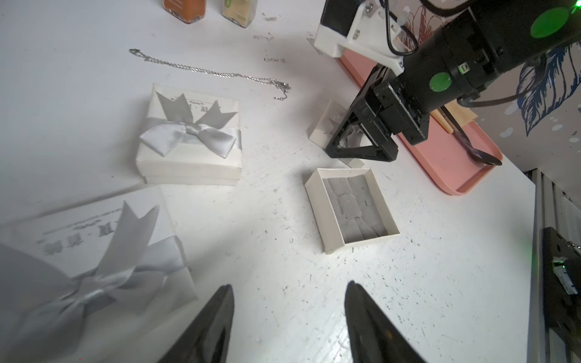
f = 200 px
### If I push the silver bow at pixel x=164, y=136 from its left side, will it move away from the centre or toward the centre of the photo?
toward the centre

### If the next step is grabbing the silver bow, which way, right or left in the camera image, should the gripper head?
left

